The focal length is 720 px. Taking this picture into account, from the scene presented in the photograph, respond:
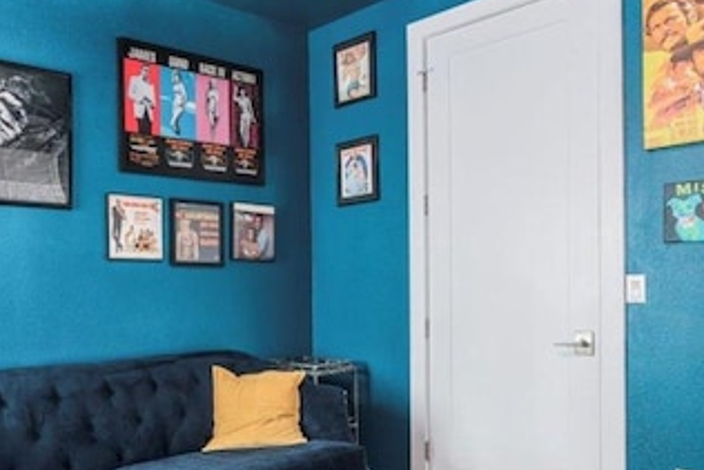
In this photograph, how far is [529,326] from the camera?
3.45 metres

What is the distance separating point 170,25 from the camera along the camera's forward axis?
3.74m

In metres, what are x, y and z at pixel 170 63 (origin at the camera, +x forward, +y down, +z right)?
(3.70, -0.89, -0.95)

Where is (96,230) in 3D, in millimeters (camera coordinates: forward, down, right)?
(3323, -26, -1227)

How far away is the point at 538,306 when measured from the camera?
3425 mm

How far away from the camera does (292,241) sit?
427 cm

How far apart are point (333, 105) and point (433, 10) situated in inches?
30.2

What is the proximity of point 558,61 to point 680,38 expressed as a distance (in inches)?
19.1

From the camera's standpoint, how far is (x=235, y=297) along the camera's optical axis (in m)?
3.92

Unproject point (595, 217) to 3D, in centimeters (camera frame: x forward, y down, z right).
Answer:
(327, -6, 100)

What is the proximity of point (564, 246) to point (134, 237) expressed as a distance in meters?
1.99

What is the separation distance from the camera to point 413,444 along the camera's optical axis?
3.84 metres

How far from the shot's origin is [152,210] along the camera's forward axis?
356 centimetres

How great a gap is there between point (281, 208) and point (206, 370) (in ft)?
3.94

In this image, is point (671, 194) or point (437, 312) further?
point (437, 312)

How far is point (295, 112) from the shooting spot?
172 inches

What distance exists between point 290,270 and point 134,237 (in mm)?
1071

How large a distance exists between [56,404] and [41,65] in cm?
154

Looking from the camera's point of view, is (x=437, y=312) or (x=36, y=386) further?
(x=437, y=312)

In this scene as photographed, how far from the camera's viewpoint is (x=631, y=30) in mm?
3235
